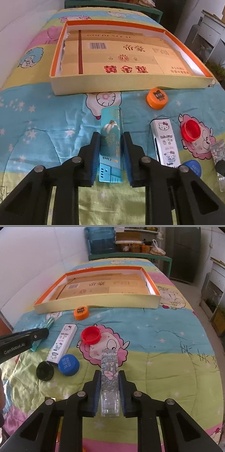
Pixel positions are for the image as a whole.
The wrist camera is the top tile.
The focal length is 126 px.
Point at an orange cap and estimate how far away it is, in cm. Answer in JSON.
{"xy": [157, 98], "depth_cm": 16.2}
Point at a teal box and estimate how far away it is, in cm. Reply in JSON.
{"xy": [110, 145], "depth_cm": 11.5}
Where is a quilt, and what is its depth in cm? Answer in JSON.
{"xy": [42, 120], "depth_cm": 13.1}
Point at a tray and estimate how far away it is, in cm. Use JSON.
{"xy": [128, 88], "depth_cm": 17.1}
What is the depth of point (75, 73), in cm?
18.3
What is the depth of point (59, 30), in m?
0.285
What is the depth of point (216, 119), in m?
0.172
